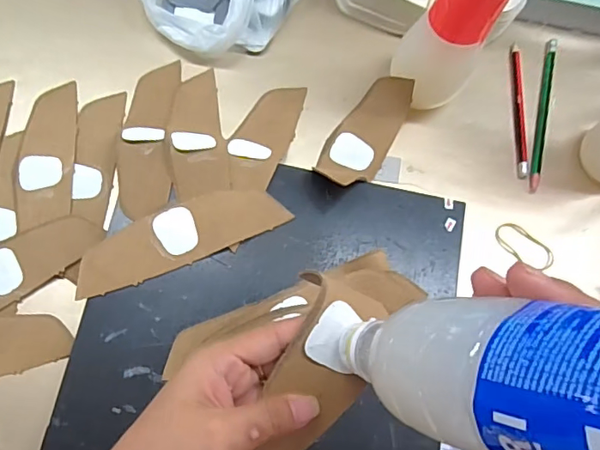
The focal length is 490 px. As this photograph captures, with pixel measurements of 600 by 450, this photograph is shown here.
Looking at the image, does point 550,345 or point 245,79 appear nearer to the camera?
point 550,345

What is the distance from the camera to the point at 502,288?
206 millimetres

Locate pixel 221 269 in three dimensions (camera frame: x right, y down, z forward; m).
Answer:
(-0.068, 0.038, 0.408)

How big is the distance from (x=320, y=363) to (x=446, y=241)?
0.231 metres

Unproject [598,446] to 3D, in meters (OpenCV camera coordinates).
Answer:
(0.079, 0.060, 0.138)

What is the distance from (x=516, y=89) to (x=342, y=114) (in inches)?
6.98

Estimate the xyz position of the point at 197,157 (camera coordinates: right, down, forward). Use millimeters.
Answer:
(-92, -58, 433)

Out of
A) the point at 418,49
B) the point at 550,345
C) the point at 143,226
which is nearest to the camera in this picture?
the point at 550,345

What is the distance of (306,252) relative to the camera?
1.393 feet

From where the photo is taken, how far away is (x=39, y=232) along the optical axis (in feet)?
1.350

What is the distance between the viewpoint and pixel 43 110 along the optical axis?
1.503 feet

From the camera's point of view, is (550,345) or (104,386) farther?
(104,386)

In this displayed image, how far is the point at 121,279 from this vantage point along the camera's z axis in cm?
39.0

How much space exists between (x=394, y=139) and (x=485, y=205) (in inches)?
4.12

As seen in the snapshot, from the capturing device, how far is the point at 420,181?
493 millimetres

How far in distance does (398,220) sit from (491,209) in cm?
9.9

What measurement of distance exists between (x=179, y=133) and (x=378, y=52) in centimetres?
21.7

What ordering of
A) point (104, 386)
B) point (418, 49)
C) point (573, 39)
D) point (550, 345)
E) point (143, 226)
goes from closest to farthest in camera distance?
point (550, 345), point (104, 386), point (143, 226), point (418, 49), point (573, 39)

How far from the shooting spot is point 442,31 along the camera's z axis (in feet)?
1.448

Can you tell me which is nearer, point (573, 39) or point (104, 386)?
point (104, 386)

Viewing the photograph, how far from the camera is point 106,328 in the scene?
0.375 metres

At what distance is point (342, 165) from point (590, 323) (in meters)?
0.337

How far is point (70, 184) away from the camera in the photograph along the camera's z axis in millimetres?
432
